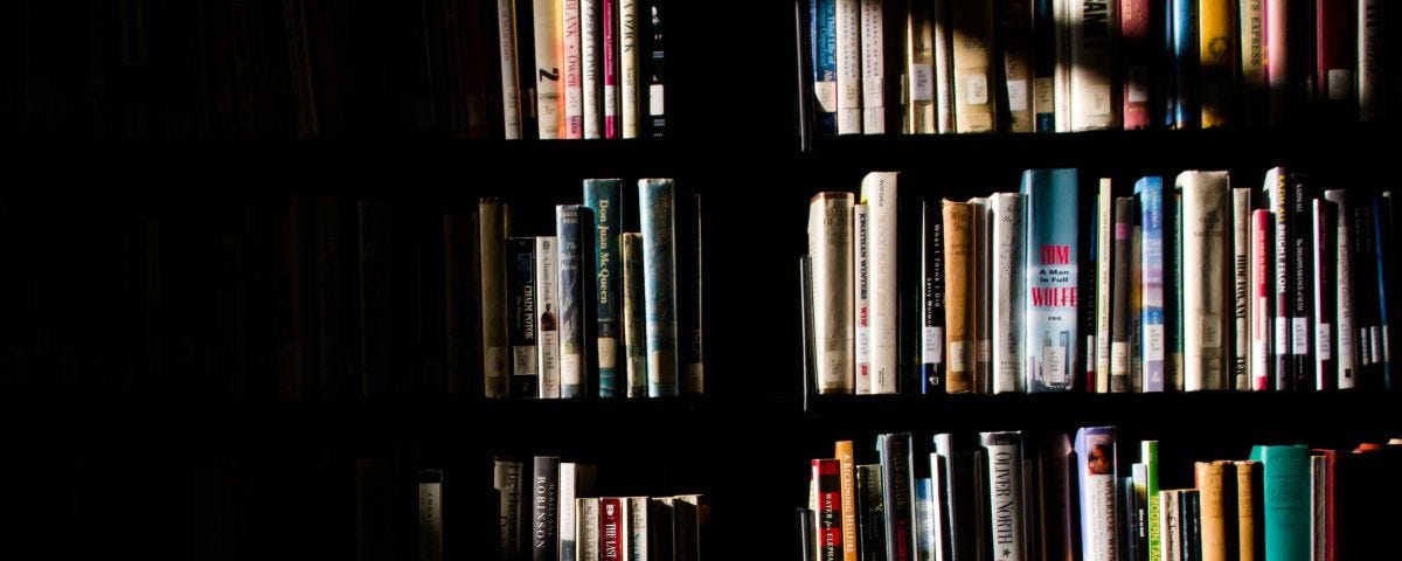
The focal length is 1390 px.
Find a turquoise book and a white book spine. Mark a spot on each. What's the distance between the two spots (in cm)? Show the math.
Turquoise book: pixel (1052, 278), depth ~ 151.1 cm
White book spine: pixel (882, 278), depth ~ 151.6 cm
Gap in the image plane ~ 18.4 cm
Depth gap = 151.6 - 151.1 = 0.5 cm
Straight-line distance = sqrt(gap in the image plane**2 + depth gap**2) = sqrt(18.4**2 + 0.5**2) = 18.4 cm
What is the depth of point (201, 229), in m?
1.536
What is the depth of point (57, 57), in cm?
150.6
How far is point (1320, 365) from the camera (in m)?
1.490
